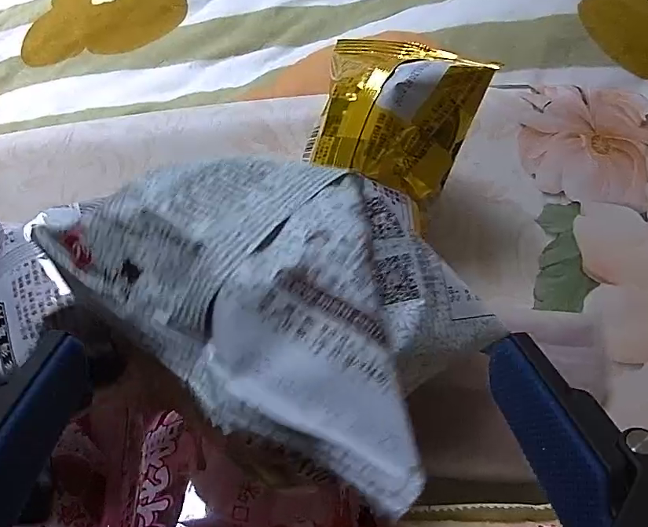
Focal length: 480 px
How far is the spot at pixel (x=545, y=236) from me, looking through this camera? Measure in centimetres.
About 20.6 cm from the camera.
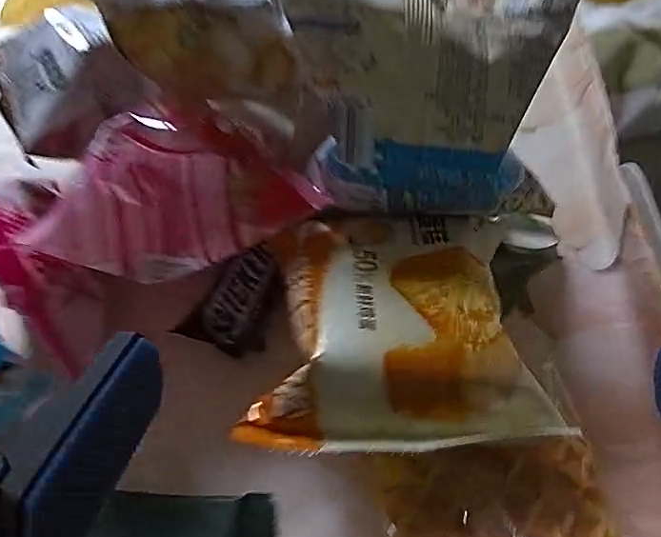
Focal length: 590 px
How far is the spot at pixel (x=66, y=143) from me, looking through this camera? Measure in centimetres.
About 22.4 cm from the camera.
